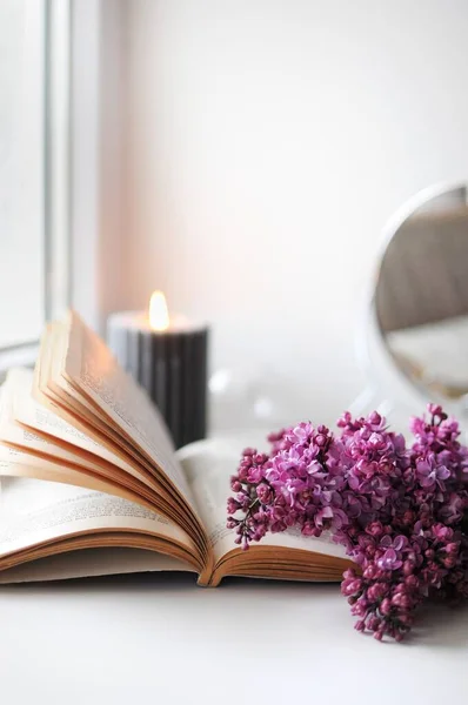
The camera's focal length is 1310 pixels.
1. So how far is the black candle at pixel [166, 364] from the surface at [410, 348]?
0.175 metres
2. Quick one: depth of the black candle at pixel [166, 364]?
0.880 metres
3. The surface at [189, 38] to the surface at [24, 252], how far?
0.207 metres
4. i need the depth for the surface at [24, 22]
0.925 metres
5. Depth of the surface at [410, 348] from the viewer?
0.922 metres
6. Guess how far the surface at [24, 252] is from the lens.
0.951 metres
